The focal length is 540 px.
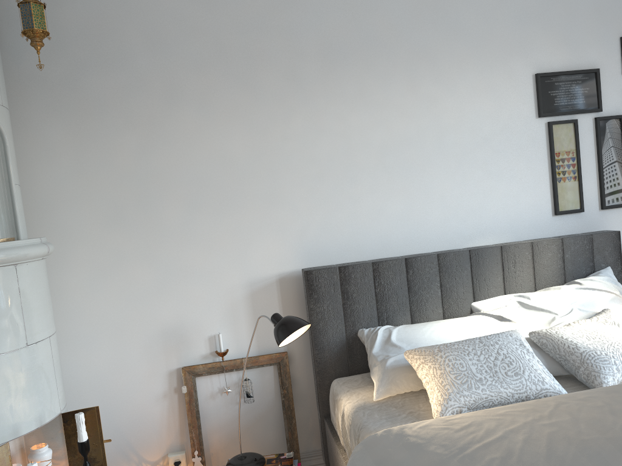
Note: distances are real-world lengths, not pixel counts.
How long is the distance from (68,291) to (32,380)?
2.07 ft

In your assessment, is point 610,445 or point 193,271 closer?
point 610,445

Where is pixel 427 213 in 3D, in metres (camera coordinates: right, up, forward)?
(0.61, 0.15, 2.82)

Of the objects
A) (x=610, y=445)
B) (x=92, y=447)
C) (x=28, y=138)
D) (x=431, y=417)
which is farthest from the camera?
(x=28, y=138)

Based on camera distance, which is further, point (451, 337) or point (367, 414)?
point (451, 337)

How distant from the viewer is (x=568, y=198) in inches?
115

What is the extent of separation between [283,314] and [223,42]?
138cm

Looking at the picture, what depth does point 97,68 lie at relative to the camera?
255 cm

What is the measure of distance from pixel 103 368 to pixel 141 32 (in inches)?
64.2

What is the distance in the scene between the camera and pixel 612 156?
2946 mm

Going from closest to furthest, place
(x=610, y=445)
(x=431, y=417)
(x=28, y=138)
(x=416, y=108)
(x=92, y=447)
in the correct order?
1. (x=610, y=445)
2. (x=431, y=417)
3. (x=92, y=447)
4. (x=28, y=138)
5. (x=416, y=108)

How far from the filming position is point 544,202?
9.57 ft

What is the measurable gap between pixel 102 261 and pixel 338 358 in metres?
1.24

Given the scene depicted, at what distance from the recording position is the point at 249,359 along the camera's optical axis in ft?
8.84

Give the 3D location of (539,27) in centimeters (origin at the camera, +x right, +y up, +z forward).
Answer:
(121, 114, 286)

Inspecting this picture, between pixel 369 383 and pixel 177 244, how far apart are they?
1133 millimetres

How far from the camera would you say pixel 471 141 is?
2.84 meters

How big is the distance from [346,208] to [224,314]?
0.82 metres

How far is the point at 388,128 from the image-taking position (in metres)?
2.77

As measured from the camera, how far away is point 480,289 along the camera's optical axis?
2714 mm

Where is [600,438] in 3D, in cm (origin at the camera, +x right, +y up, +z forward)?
(82, -56, 153)

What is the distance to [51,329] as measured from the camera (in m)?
2.19

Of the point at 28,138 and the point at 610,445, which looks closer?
the point at 610,445
